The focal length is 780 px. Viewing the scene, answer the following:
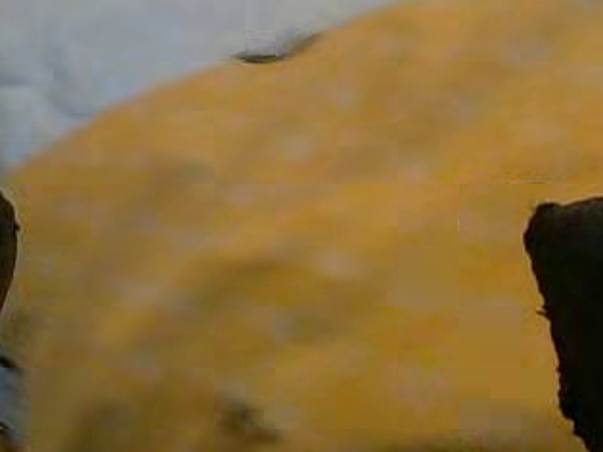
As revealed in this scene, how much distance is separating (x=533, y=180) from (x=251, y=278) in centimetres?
9.3

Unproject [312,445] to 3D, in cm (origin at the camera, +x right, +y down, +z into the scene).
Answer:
(0.3, 5.9, 21.9)

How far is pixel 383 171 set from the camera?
0.268 m

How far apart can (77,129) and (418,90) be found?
0.159 metres

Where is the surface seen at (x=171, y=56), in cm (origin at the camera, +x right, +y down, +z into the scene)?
(-6.2, -8.1, 36.5)

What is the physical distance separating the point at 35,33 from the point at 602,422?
371 mm

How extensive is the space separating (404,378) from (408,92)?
112 millimetres

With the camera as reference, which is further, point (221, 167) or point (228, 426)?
point (221, 167)

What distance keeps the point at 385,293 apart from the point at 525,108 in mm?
79

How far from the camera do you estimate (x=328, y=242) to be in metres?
0.258

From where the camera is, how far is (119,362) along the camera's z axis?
0.268 metres

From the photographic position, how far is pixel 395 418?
0.705 ft

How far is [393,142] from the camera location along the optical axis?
0.900 ft

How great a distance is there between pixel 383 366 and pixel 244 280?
6.0 cm

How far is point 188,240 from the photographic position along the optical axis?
0.284m

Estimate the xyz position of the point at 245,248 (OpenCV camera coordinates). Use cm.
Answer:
(-1.9, 0.8, 27.0)

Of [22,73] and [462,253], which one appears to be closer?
[462,253]

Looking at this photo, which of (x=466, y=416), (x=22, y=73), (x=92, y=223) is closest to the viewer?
(x=466, y=416)

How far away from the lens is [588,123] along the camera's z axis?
0.244m

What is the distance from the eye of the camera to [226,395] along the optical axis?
0.239 meters

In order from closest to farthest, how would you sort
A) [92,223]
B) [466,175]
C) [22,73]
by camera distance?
[466,175]
[92,223]
[22,73]

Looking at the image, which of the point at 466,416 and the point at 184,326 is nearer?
the point at 466,416

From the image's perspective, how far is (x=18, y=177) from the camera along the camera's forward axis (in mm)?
351
